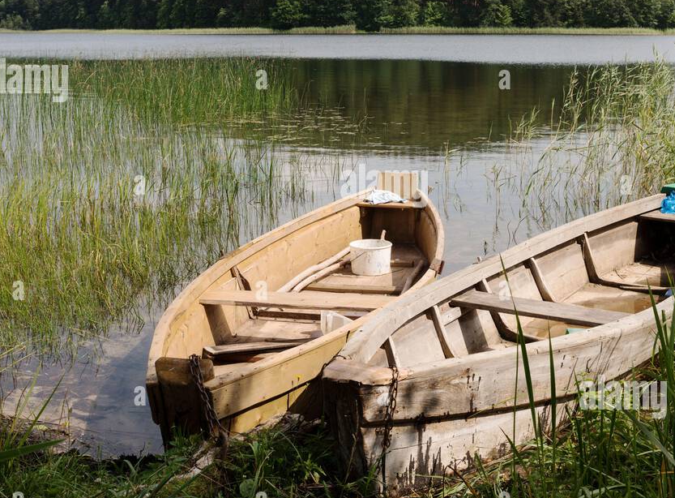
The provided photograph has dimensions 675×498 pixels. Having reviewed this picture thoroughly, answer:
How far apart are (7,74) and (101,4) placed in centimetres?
5482

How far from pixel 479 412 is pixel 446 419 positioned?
6.5 inches

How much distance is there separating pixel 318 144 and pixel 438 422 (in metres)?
10.5

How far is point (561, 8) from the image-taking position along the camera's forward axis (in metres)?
69.2

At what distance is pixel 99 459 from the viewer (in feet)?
14.4

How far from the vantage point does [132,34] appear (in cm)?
6280

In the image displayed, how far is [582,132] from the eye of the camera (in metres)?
15.4

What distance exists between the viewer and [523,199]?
34.0 ft

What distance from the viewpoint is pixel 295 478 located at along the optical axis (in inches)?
151

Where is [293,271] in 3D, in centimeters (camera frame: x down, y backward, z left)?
(18, -670, 34)

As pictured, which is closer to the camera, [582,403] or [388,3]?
[582,403]

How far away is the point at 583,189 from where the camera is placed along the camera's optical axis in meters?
10.3

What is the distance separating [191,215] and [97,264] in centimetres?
201

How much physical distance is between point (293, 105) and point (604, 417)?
585 inches

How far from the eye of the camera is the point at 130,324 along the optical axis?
645 cm

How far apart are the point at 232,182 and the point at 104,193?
170 centimetres

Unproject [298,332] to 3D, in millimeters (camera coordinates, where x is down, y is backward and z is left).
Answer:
(544, -5495, 250)

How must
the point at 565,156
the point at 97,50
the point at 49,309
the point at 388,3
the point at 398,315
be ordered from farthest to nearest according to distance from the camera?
1. the point at 388,3
2. the point at 97,50
3. the point at 565,156
4. the point at 49,309
5. the point at 398,315

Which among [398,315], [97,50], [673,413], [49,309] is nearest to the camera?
[673,413]

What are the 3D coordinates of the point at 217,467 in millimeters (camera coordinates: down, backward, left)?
(993, -3883, 543)

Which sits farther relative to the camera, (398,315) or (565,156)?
(565,156)

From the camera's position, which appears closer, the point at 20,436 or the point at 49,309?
the point at 20,436

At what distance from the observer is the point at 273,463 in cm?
391
